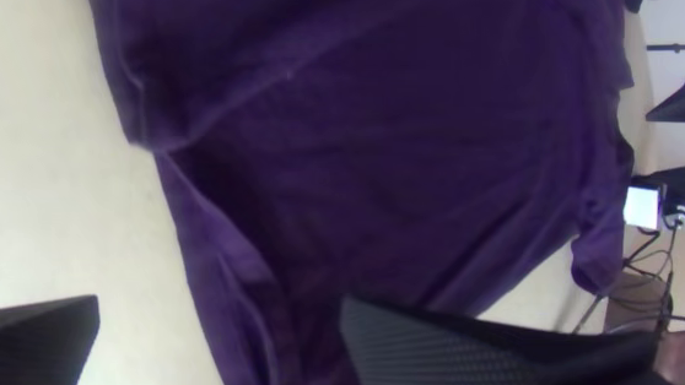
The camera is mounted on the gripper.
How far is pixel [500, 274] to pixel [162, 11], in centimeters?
28.1
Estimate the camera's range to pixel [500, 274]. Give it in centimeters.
30.5
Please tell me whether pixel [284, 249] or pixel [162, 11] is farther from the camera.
pixel [284, 249]
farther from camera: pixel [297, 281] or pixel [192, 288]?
pixel [297, 281]
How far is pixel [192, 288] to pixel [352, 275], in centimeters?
8.7
